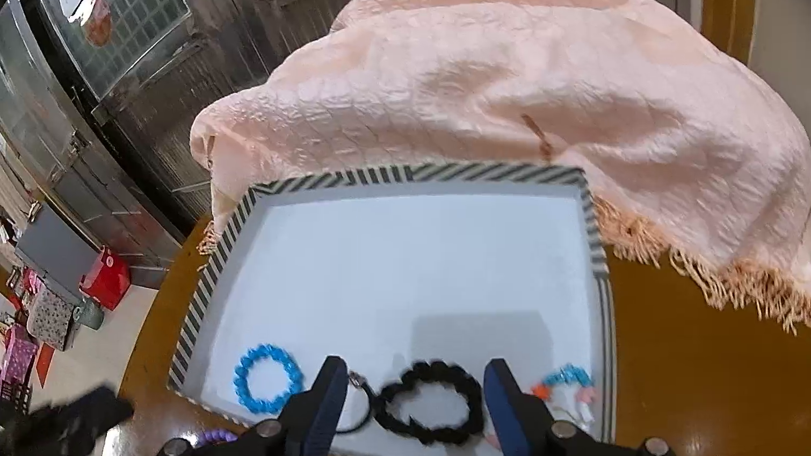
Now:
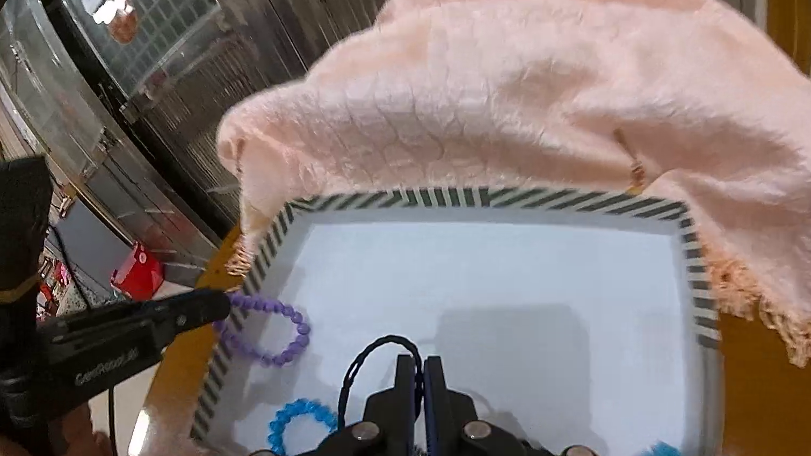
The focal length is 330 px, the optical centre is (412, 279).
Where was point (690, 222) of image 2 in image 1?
[585, 183]
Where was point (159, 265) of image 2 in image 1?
[126, 268]
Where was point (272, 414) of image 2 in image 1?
[237, 360]
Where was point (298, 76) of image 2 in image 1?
[260, 78]
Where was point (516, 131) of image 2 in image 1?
[434, 119]
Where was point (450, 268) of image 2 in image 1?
[382, 232]
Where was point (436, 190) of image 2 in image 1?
[370, 170]
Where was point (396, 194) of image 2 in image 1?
[338, 175]
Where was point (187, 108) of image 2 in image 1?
[155, 110]
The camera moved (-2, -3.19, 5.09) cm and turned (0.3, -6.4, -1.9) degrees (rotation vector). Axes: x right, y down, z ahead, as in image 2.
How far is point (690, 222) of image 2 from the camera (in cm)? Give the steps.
Match in image 1: (585, 183)
Lens distortion: too large to triangulate
Depth by eye ≈ 15.4 cm
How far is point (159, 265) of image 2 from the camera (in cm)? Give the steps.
Match in image 1: (126, 268)
Lens distortion: too large to triangulate
Depth by eye ≈ 200.9 cm
